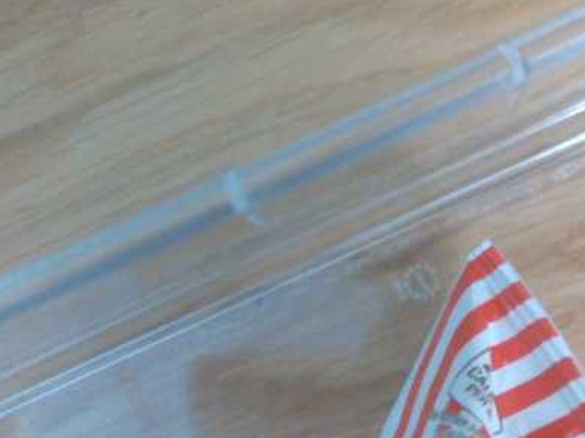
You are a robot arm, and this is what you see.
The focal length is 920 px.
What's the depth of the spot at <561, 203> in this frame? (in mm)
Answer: 196
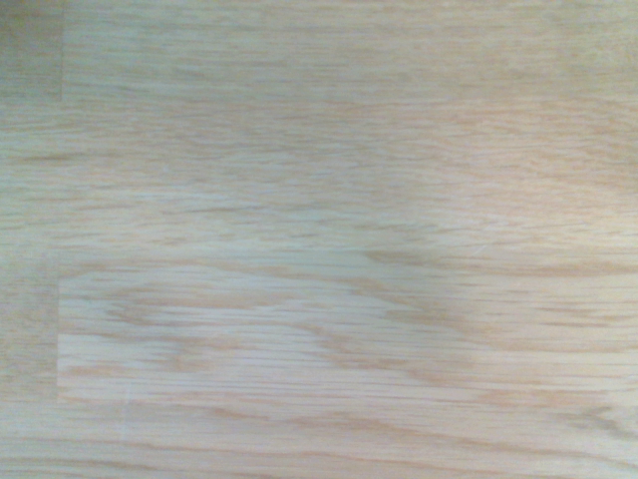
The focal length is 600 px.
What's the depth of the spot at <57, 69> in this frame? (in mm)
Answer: 197
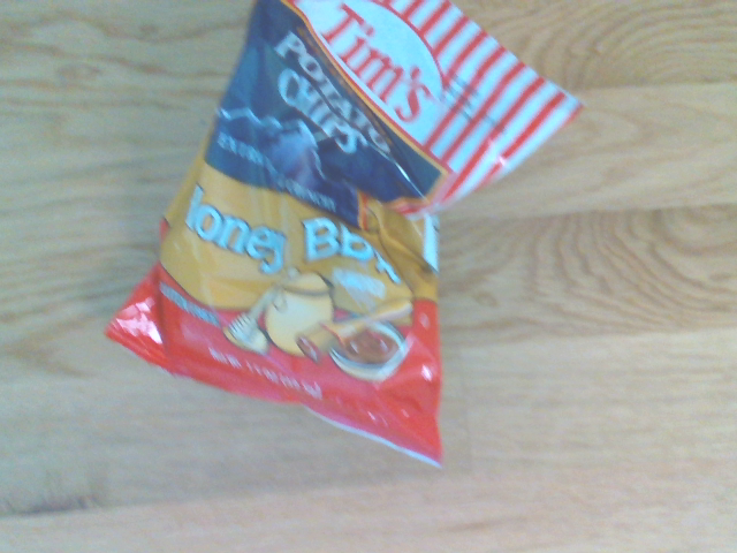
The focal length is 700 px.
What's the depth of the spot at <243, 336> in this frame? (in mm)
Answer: 232
